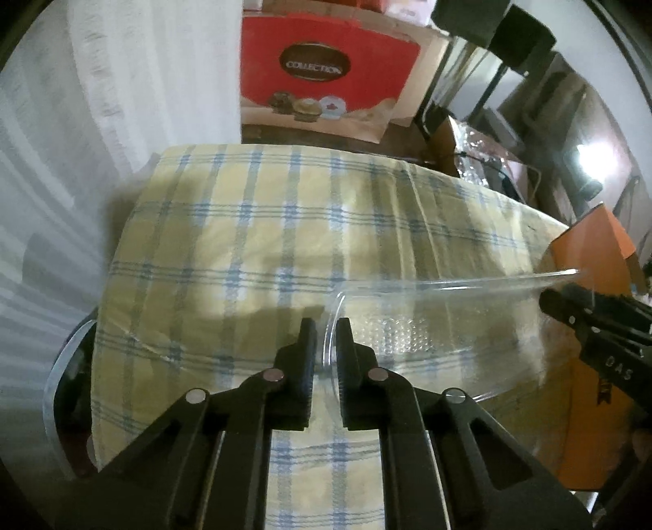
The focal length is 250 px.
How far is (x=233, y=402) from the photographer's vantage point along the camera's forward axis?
2.43 inches

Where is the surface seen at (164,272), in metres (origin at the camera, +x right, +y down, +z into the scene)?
(-0.094, 0.006, 0.127)

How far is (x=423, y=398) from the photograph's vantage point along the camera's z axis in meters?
0.069

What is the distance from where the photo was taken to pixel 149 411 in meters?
0.092

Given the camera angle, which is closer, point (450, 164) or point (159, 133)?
point (159, 133)

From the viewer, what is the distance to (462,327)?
14.4 centimetres

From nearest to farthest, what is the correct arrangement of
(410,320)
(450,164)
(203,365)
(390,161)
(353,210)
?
(203,365), (410,320), (353,210), (390,161), (450,164)

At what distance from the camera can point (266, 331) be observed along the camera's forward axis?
124mm

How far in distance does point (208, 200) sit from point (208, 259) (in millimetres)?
43

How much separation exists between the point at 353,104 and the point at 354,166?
0.306m

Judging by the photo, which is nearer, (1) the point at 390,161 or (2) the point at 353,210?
(2) the point at 353,210

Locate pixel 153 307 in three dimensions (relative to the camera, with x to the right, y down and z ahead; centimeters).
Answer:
(-9.7, 2.5, 11.7)

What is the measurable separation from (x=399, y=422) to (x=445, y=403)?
1.8 centimetres

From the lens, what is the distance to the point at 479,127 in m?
0.757

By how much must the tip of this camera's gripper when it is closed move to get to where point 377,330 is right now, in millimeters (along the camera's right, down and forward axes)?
(30, 2, 4)

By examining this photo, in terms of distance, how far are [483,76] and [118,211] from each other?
109.8 cm

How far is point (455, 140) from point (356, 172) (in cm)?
43.3

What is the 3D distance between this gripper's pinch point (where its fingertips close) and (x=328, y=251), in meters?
0.046

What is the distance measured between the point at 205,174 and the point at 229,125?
207 millimetres

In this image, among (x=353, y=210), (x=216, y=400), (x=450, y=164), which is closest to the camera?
(x=216, y=400)

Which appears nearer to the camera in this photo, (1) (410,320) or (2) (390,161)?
(1) (410,320)

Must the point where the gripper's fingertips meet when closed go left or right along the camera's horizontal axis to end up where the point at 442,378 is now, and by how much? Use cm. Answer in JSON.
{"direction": "right", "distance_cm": 7.1}

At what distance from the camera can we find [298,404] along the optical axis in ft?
0.215

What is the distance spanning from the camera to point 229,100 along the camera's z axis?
271mm

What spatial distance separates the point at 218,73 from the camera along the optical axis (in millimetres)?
220

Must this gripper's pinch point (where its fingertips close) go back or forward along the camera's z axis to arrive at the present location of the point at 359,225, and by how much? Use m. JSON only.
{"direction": "forward", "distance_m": 0.029}

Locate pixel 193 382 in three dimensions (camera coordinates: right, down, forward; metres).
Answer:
(-0.067, 0.061, 0.106)
